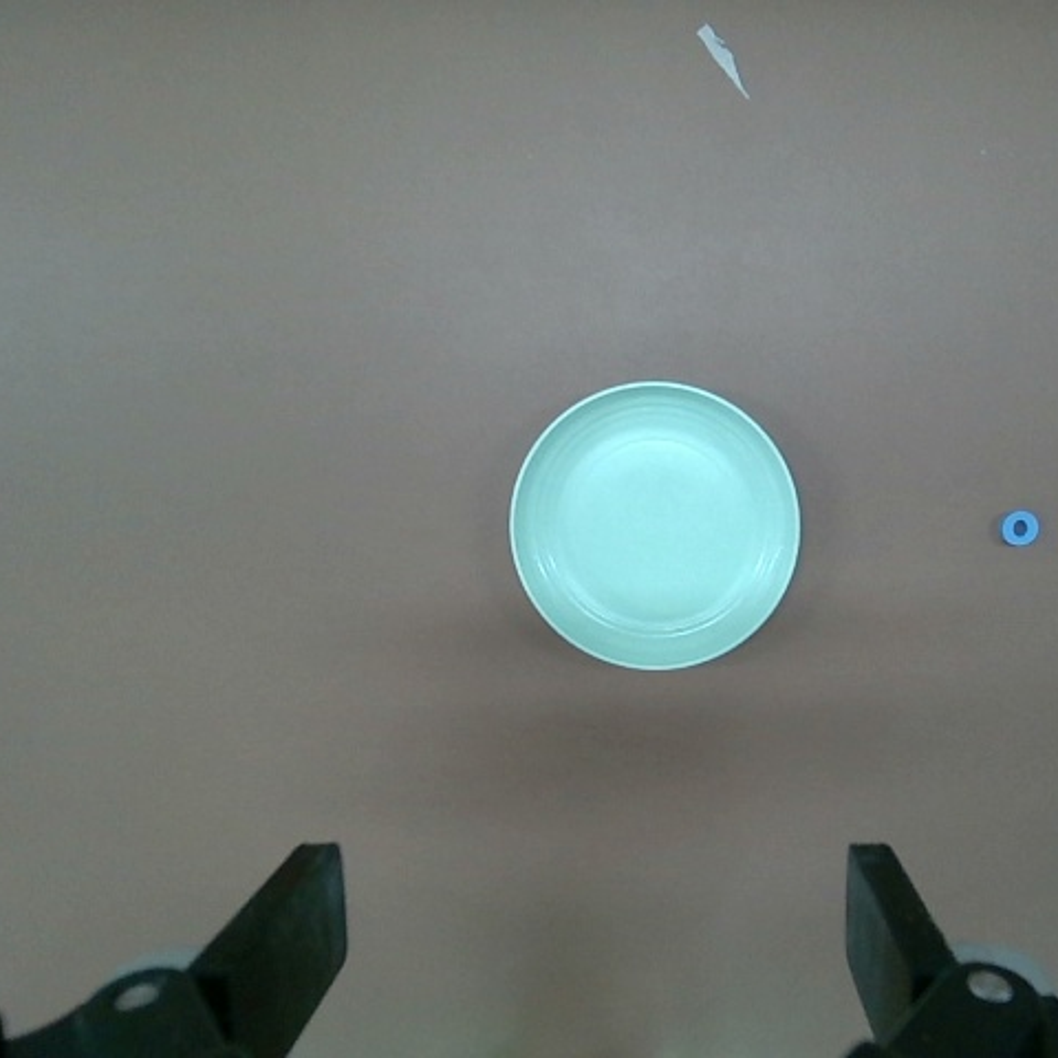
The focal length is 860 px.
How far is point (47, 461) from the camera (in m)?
0.612
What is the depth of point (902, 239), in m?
0.573
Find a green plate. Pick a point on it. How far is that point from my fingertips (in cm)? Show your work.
Where the fingertips would meet: at (598, 861), depth: about 16.4 cm
Green plate: at (653, 516), depth: about 60.0 cm
Ahead = object depth - fingertip depth = 60.0 - 16.4 = 43.6 cm
Right of the fingertips: about 1.1 cm
Down from the fingertips: about -7.8 cm
Total distance = sqrt(ahead^2 + right^2 + down^2) = sqrt(43.6^2 + 1.1^2 + (-7.8)^2) = 44.3 cm
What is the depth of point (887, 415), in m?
0.591
